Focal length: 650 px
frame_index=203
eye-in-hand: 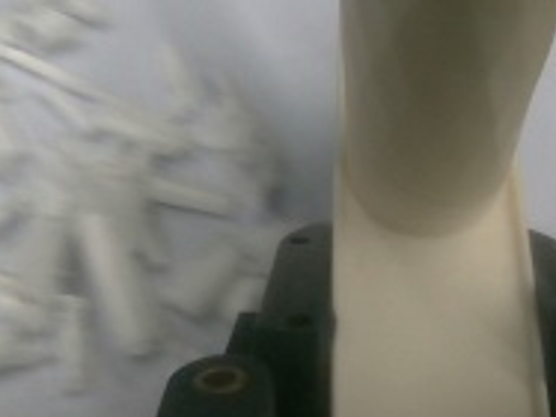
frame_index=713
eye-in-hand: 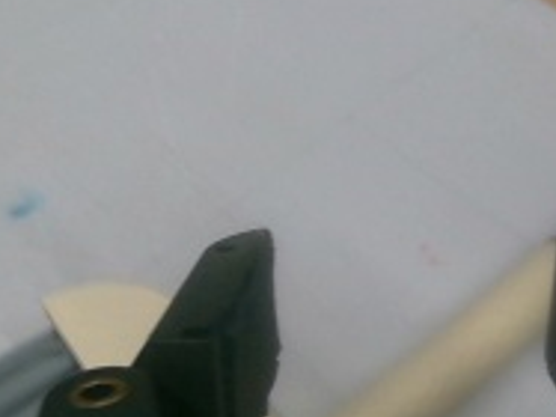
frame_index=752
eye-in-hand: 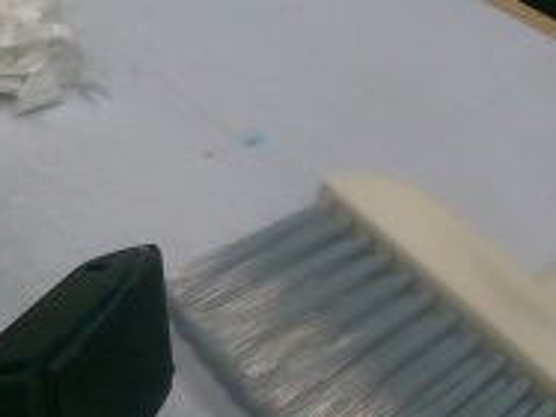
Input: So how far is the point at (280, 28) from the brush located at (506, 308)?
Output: 21.0 centimeters.
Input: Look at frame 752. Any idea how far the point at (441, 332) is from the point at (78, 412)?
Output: 14.9 centimeters.
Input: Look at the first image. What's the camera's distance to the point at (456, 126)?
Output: 8.2 centimeters.
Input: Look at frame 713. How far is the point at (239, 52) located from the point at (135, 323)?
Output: 13.8 centimeters.
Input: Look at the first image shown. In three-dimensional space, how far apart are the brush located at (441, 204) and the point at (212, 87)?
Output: 9.6 centimeters.
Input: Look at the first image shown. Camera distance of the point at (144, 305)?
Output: 14.1 centimeters.
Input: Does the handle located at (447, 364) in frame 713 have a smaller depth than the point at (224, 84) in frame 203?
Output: No.
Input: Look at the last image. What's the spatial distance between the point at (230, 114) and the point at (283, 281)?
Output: 9.7 centimeters.
